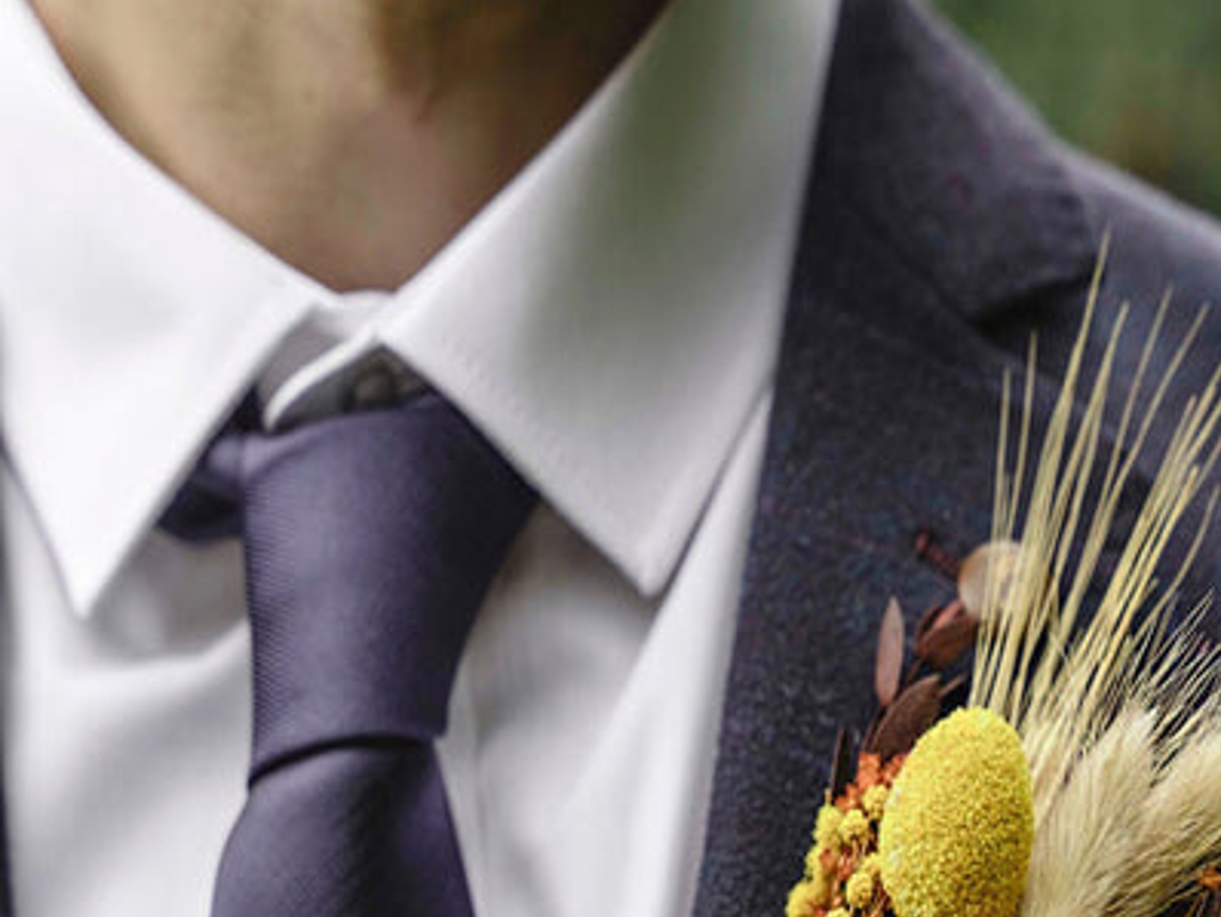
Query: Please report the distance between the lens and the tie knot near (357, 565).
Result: 58.8 cm
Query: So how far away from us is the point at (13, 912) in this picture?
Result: 57.3 cm
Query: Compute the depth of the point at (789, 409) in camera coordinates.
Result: 60.3 cm
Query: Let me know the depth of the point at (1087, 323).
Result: 63.2 cm
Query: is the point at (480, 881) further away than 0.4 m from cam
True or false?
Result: true
